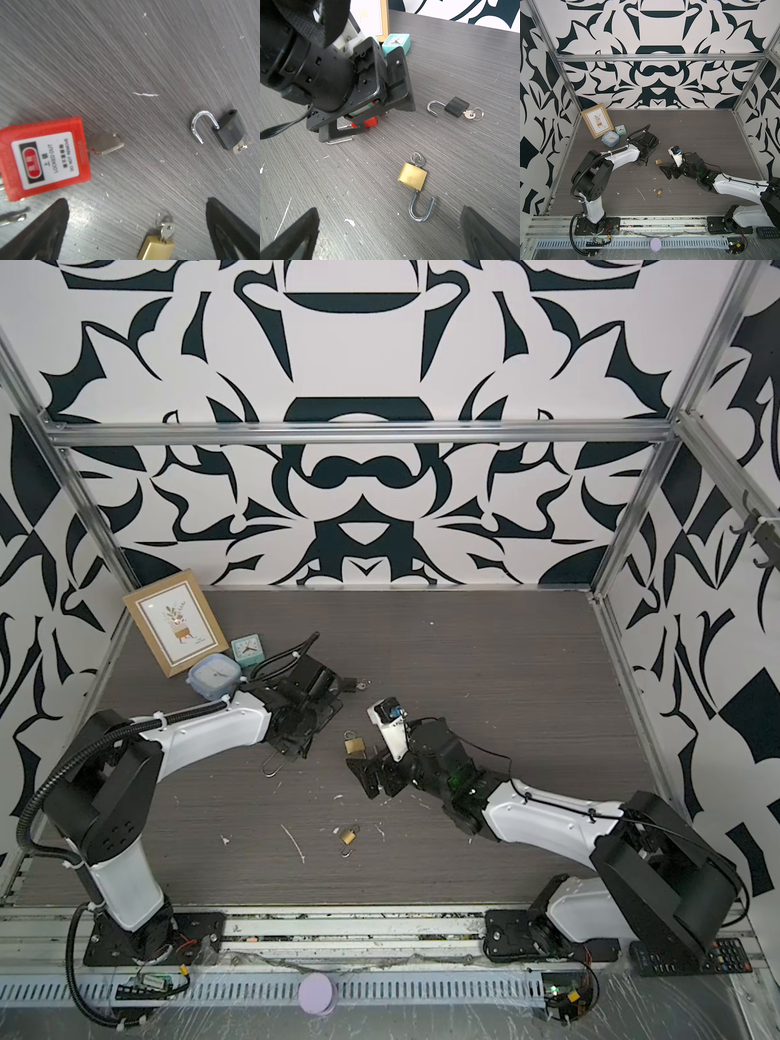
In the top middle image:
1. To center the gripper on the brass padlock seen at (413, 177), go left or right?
Right, judging by the image.
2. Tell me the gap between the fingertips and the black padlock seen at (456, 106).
Something like 218 mm.
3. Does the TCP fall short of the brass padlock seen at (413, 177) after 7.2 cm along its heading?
yes
